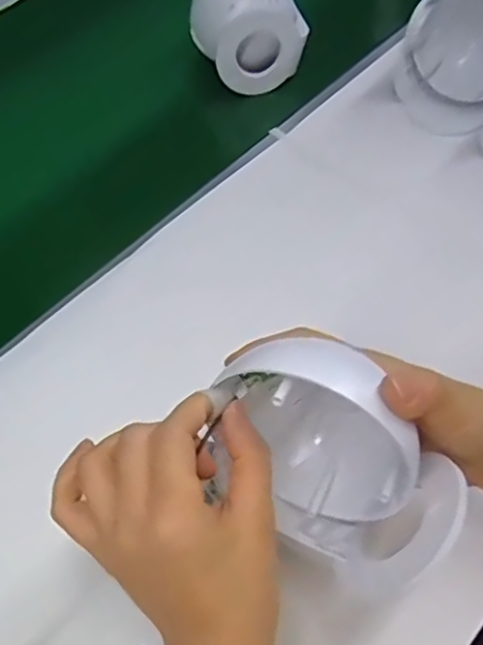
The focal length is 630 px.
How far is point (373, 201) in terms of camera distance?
1.985ft

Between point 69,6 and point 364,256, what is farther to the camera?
point 69,6

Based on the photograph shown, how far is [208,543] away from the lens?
0.269 metres

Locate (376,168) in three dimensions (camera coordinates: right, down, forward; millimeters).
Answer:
(130, -149, 621)

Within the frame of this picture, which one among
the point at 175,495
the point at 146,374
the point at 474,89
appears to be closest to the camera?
the point at 175,495

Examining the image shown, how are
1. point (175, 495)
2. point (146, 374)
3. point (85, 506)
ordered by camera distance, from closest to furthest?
1. point (175, 495)
2. point (85, 506)
3. point (146, 374)

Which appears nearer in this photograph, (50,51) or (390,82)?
(390,82)

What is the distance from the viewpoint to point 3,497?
435 millimetres

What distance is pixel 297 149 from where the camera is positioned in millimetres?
641

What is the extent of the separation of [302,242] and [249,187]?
0.256ft

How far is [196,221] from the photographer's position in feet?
2.025

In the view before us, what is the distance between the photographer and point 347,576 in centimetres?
33.5

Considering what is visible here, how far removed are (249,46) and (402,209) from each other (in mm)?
227

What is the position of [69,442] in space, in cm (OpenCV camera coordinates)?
(-13.8, 9.6, 49.6)

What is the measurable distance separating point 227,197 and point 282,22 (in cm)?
17.9

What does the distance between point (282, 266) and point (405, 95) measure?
219mm

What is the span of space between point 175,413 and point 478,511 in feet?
0.778

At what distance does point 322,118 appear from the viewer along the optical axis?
65.0 centimetres

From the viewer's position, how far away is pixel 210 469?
11.89 inches

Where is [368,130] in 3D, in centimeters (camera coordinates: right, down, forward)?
(12.6, -19.1, 64.1)

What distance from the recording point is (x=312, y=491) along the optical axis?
1.149 feet

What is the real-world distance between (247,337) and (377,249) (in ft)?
0.474

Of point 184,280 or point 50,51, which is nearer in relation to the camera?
point 184,280
